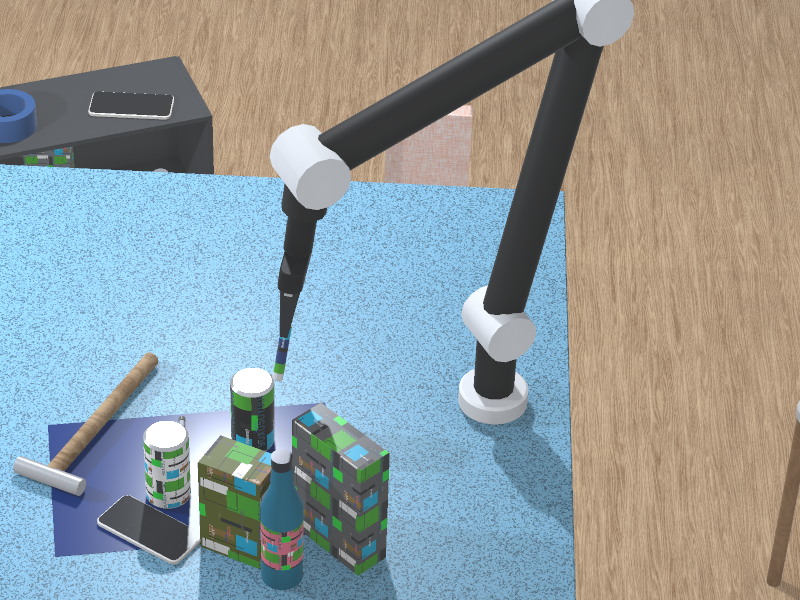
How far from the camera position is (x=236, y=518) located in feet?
10.638

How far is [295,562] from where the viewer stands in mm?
3230

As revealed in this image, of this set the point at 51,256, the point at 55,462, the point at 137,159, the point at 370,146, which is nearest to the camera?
the point at 370,146

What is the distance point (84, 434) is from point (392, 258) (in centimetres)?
67.2

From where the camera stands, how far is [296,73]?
228.75 inches

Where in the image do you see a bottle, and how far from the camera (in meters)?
[281,526], 3.175 meters

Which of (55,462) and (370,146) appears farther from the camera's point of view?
(55,462)

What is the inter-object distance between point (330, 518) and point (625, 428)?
1635mm

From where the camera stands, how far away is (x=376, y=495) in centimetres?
320.9

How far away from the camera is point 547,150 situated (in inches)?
129.02

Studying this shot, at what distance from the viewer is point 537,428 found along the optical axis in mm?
3538

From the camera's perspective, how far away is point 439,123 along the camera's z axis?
479.0cm

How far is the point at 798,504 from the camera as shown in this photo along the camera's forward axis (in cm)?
463.5

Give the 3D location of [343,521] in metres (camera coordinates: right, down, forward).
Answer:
(-0.080, 0.314, 3.244)

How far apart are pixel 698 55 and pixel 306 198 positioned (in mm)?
3021

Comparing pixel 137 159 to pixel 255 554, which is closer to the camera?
pixel 255 554

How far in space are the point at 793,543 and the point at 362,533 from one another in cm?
156.6

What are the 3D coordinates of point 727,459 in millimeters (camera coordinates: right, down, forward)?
(678, 330, 4733)
